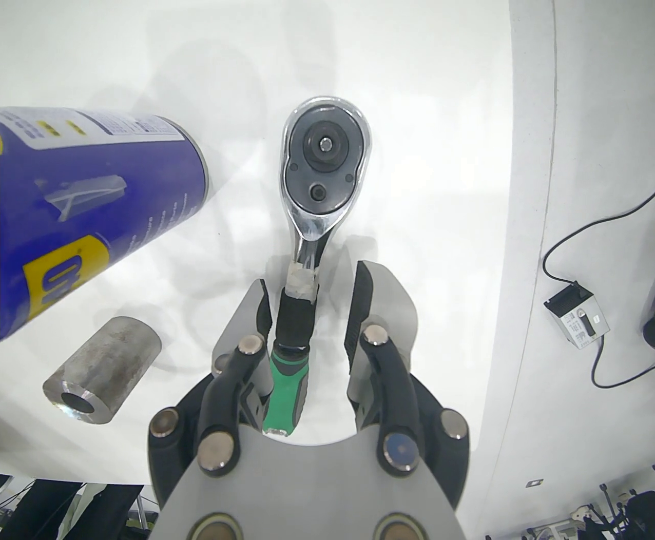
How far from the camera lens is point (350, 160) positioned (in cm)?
8.6

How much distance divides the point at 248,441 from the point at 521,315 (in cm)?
116.3

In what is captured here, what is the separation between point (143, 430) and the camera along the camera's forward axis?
0.220 metres

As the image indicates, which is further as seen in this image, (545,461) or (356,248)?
(545,461)

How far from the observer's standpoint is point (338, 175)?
0.287 ft

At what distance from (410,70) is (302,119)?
4.7 centimetres

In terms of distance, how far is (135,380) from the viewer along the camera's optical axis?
13.9cm

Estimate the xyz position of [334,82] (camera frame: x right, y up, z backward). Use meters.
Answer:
(0.003, 0.070, -0.092)

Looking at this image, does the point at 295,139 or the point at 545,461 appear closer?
the point at 295,139

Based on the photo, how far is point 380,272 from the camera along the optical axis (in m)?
0.106

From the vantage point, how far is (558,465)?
4.453ft

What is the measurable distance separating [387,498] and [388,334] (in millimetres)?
45

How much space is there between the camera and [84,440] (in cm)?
24.0

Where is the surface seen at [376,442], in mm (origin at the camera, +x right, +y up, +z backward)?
(12, -42, -60)

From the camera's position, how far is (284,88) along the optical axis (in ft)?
0.305

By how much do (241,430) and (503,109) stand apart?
0.466 feet

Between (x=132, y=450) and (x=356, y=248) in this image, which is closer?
(x=356, y=248)
